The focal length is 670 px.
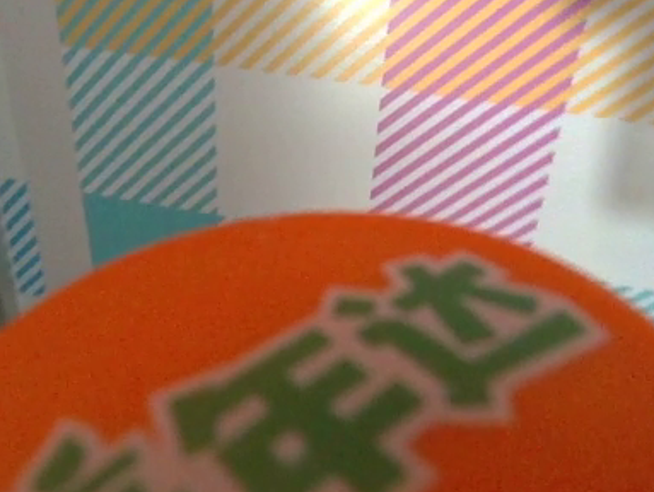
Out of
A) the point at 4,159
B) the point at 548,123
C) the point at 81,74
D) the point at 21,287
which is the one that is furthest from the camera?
the point at 21,287

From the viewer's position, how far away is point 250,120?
357 millimetres

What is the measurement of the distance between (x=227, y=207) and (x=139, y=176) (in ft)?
0.182

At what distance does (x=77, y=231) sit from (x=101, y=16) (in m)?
0.137

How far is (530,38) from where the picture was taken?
303 mm

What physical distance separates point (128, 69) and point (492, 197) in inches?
8.00

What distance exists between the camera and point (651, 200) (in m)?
0.324

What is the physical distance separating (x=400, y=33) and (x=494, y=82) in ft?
0.164

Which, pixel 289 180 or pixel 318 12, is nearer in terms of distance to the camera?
pixel 318 12

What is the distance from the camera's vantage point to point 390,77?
0.327 m

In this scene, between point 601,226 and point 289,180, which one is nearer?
point 601,226

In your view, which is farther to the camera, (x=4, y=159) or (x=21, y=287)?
(x=21, y=287)

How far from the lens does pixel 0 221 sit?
0.429 m

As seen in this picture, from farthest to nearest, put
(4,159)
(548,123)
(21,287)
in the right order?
(21,287) > (4,159) > (548,123)

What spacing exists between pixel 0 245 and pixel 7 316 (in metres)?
0.055

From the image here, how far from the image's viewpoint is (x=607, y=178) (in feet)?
1.065

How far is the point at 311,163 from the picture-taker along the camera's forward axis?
0.359m

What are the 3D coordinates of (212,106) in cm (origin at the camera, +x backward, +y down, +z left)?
(-35.8, -7.4, 6.1)

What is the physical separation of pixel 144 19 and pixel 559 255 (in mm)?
246

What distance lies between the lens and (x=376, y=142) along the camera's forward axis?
34.5cm

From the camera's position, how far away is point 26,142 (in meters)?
0.397

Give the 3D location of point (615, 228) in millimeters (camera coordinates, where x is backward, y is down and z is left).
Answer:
(-335, -9, -145)

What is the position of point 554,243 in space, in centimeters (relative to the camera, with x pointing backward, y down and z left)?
(-34.7, -0.1, -11.8)
